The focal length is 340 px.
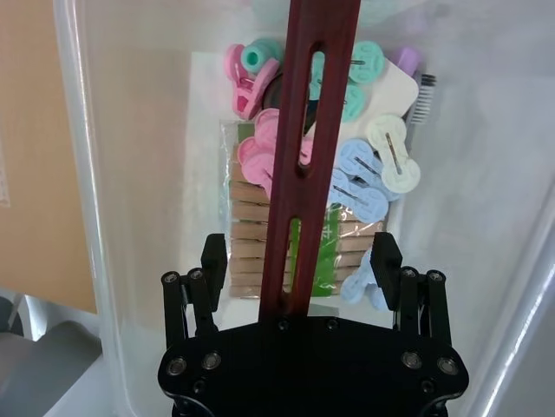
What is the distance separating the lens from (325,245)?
0.894ft

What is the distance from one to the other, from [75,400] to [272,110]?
47.3 centimetres

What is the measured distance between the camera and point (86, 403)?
1.549 ft

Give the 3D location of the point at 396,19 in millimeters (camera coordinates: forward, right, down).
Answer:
(210, 75, -118)

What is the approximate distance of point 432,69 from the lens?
0.757 ft

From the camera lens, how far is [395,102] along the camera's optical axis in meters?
0.222

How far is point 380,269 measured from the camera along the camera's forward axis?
0.533 ft

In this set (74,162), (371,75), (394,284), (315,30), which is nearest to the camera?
(315,30)

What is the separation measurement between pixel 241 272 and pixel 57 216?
0.256 metres

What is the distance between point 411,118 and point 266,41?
11.4cm

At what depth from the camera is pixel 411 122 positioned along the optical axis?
243 mm

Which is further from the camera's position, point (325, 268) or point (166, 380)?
point (325, 268)

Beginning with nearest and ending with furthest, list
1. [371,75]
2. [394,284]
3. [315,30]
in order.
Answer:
[315,30]
[394,284]
[371,75]

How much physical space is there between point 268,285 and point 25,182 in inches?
15.05

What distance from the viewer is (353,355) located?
11.1 centimetres

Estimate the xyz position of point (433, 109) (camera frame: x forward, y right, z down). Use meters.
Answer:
(0.241, 0.112, -0.072)

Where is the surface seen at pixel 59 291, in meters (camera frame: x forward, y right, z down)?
(0.434, -0.278, 0.105)

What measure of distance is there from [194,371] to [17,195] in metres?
0.402

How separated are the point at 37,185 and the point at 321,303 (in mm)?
340

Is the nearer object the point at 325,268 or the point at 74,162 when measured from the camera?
the point at 325,268

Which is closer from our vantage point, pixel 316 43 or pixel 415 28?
pixel 316 43

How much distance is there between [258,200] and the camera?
10.42 inches

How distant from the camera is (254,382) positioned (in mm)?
104
